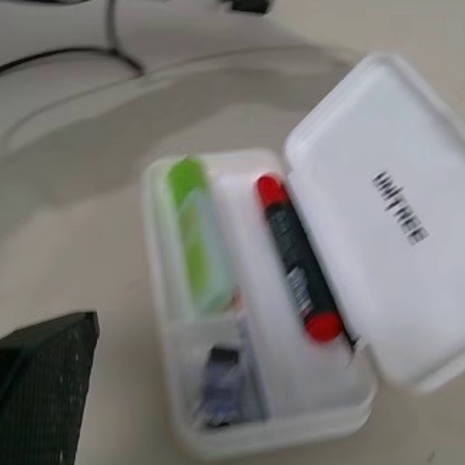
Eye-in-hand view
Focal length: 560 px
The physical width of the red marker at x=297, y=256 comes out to 0.017 metres.
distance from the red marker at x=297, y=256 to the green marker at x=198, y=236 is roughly 0.049 metres
